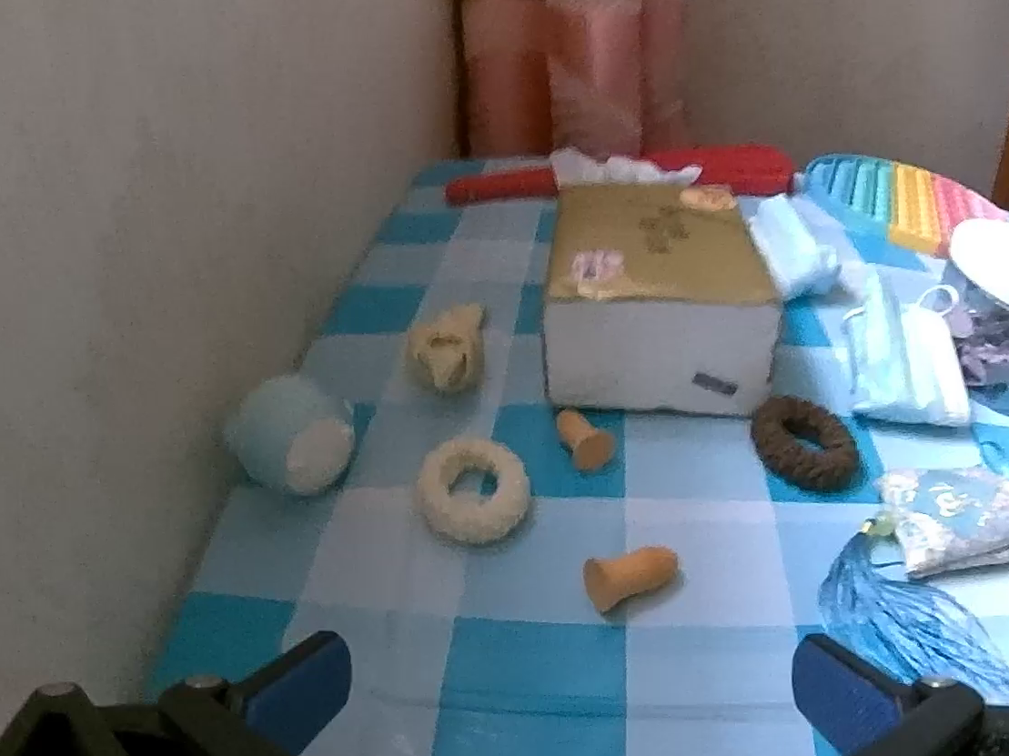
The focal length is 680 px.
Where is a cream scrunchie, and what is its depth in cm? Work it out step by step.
Pixel: (472, 488)
Endpoints: (417, 486), (531, 496)
Size in pixels = sqrt((531 - 417)**2 + (496 - 486)**2) = 114 px
True size ~ 4.2 cm
Distance = focal length * true size / size in pixels = 680 * 4.2 / 114 = 25.1 cm
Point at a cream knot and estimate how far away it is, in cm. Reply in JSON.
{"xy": [445, 346], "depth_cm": 28.5}
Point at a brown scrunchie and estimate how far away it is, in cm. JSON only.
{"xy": [804, 443], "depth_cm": 27.7}
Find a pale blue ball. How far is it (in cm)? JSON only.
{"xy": [290, 446], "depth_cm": 23.1}
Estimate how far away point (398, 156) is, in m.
0.470
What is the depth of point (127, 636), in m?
0.190
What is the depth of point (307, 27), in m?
0.278
